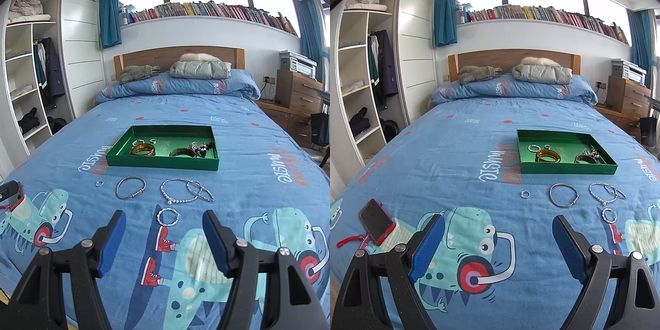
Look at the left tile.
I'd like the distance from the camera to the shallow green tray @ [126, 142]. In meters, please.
0.534
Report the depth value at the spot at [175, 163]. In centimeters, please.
38.5
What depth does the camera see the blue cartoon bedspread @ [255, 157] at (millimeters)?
408
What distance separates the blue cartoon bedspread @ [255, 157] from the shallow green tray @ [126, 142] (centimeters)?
42.9
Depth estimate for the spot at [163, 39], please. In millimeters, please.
1397
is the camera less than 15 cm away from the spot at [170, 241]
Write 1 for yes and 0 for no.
0
